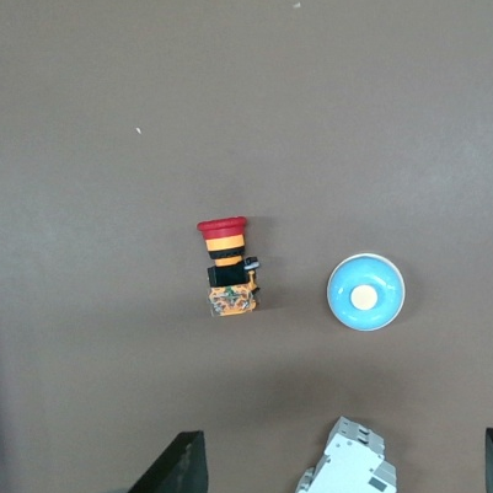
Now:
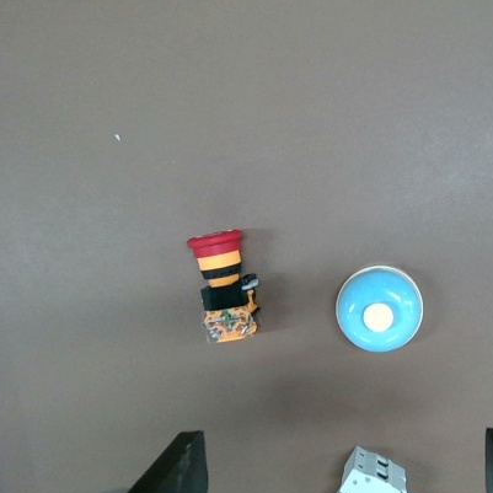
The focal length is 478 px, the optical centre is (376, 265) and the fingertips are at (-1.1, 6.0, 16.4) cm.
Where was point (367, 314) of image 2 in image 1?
[354, 294]
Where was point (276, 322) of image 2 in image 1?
[273, 301]
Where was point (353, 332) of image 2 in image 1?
[341, 311]
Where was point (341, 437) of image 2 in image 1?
[327, 407]
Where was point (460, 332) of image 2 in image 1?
[437, 316]
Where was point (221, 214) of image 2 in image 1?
[228, 203]
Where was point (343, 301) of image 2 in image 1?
[334, 284]
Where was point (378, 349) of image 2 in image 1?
[363, 328]
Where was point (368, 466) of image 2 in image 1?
[350, 433]
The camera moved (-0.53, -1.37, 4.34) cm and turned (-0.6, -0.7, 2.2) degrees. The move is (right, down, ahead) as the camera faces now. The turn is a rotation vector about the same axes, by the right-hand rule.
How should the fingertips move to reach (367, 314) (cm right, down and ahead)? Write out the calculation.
Same point in image 1: (354, 294)
Lens distortion: small
Without the rotation = (354, 294) rotated by (0.6, 0.7, -2.2) degrees = (361, 290)
Parallax in y = 290 - 314 = -24 px
Pixels from centre = 290 - 265 = 25 px
Depth = (focal length * move down - pixels from centre * move ahead) / parallax = (478 * (-1.37) - 25 * 4.34) / (-24) = (-654.86 - 108.5) / (-24) = -763.36 / (-24) = 31.8 cm
Right of the camera = (x - centre x) * depth / focal length = (367 - 376) * 31.8 / 478 = -0.6 cm
Down from the camera = (y - centre y) * depth / focal length = (314 - 265) * 31.8 / 478 = 3.3 cm
Offset = (right, down, depth) - fingertips = (-0.6, 3.3, 31.8) - (-1.1, 6.0, 16.4) = (0.5, -2.7, 15.4) cm
Would closing now pinch that exact spot? no
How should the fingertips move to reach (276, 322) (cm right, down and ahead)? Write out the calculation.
Same point in image 1: (273, 301)
Lens distortion: small
Without the rotation = (273, 301) rotated by (0.6, 0.7, -2.2) degrees = (281, 300)
Parallax in y = 300 - 322 = -22 px
Pixels from centre = 300 - 265 = 35 px
Depth = (focal length * move down - pixels from centre * move ahead) / parallax = (478 * (-1.37) - 35 * 4.34) / (-22) = (-654.86 - 151.9) / (-22) = -806.76 / (-22) = 36.7 cm
Right of the camera = (x - centre x) * depth / focal length = (276 - 376) * 36.7 / 478 = -7.7 cm
Down from the camera = (y - centre y) * depth / focal length = (322 - 265) * 36.7 / 478 = 4.4 cm
Offset = (right, down, depth) - fingertips = (-7.7, 4.4, 36.7) - (-1.1, 6.0, 16.4) = (-6.6, -1.6, 20.3) cm
Would closing now pinch that exact spot? no
